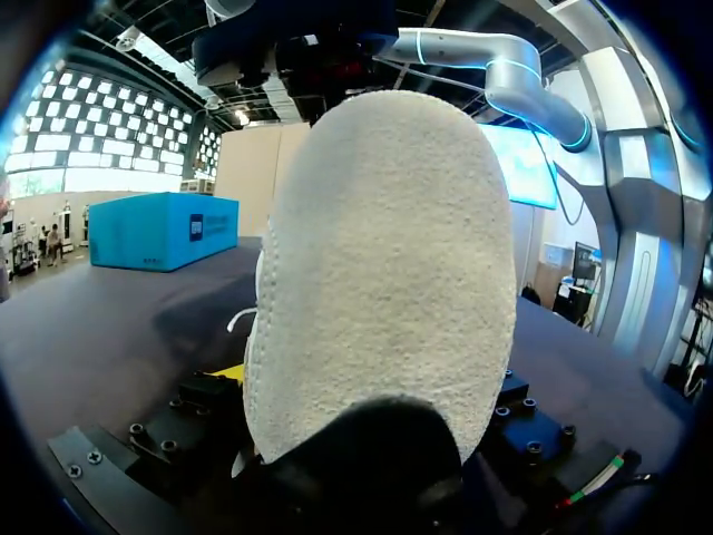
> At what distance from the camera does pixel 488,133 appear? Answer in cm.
Depth: 146.1cm.
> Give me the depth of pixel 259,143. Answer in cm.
Around 216.6cm.
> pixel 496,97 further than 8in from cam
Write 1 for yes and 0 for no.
1
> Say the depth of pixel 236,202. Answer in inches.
The depth is 24.3in.
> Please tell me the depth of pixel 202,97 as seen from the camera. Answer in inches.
Looks like 152.8in.
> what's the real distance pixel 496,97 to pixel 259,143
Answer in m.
The distance is about 2.544m.
